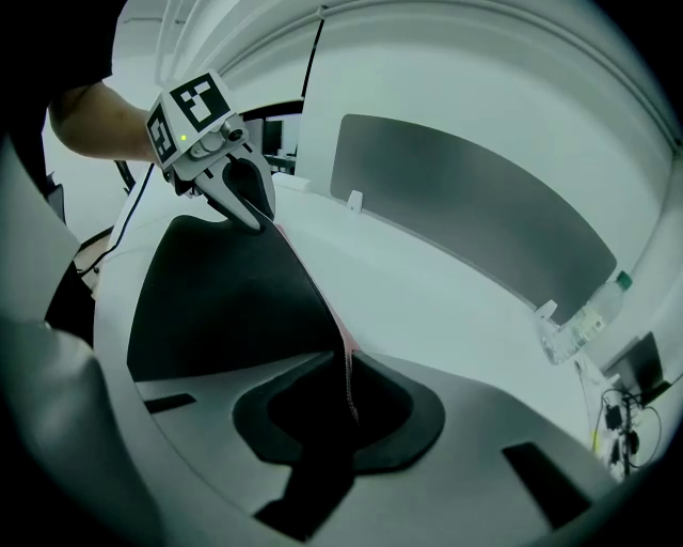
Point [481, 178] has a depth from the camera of 243 mm.
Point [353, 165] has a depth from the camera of 389 mm.
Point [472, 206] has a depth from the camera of 282 mm.
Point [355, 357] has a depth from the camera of 98 mm.
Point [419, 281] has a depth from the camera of 257 mm.
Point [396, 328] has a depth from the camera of 179 mm.
